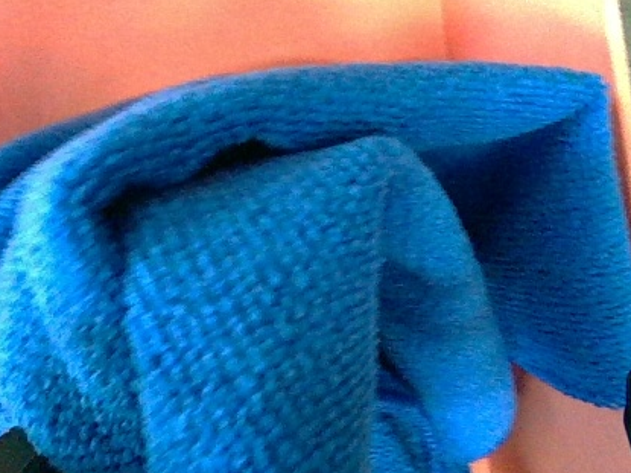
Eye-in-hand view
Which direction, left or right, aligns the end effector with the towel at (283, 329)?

Left, no doubt.

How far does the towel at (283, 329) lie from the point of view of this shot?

Maybe 2.6 inches.

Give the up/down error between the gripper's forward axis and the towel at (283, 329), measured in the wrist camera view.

Around 1.1 inches up, I think.

